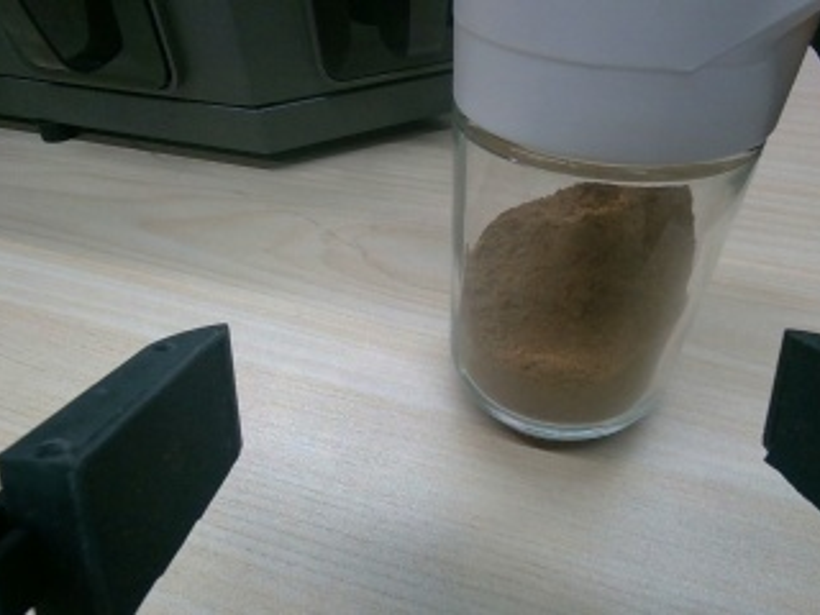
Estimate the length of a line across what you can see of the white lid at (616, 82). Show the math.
Actual size ≈ 5.5 cm
Endpoints: (454, 82), (790, 82)
Size in pixels = 790 - 454 = 336 px
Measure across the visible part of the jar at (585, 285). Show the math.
Actual size ≈ 5.2 cm
Endpoints: (455, 270), (697, 299)
Size in pixels = √((697 - 455)² + (299 - 270)²) = 244 px
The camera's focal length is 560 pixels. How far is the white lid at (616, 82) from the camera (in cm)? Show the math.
Distance = focal length · actual size / size in pixels = 560 · 5.5 / 336 = 9.2 cm
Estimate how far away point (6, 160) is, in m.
0.25
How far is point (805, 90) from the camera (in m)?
0.34
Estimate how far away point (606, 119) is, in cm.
8.8
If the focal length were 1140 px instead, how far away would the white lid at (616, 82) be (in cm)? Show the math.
Distance = focal length · actual size / size in pixels = 1140 · 5.5 / 336 = 18.7 cm
